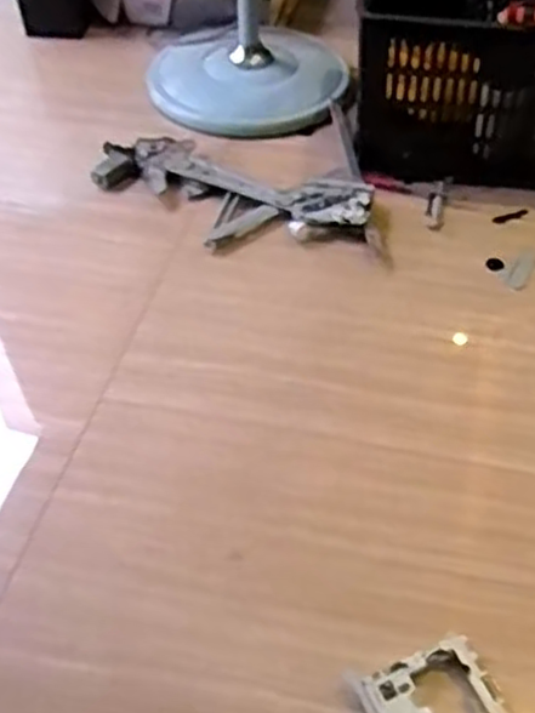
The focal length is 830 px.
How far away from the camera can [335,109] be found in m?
1.710

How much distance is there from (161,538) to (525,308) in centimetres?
68.4

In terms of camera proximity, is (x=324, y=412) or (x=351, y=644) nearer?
(x=351, y=644)

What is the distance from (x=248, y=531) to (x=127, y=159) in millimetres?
826

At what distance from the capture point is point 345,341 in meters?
1.278

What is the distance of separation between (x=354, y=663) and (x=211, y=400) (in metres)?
0.442

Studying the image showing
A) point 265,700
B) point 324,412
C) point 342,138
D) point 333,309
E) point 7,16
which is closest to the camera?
point 265,700

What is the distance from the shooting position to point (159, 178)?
5.105 feet

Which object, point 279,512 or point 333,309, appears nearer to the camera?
point 279,512

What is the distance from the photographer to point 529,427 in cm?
113.5

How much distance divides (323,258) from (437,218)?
0.222 meters

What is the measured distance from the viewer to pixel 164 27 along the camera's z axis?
2071 millimetres

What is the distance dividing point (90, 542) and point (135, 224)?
64.2 cm

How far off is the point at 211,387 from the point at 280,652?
0.425 m

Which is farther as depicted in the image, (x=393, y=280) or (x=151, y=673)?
(x=393, y=280)

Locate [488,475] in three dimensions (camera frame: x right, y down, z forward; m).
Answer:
(0.291, 0.158, 1.069)

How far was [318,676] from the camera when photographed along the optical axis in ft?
2.882

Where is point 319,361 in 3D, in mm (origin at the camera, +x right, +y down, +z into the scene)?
(79, 10, 1249)

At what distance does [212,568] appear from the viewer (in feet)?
3.223

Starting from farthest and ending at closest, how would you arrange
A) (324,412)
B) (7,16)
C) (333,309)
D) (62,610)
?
(7,16)
(333,309)
(324,412)
(62,610)

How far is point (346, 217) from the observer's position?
1.445 metres

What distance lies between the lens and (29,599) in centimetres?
96.3

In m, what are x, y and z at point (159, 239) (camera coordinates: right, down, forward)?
(-0.177, -0.191, 1.450)
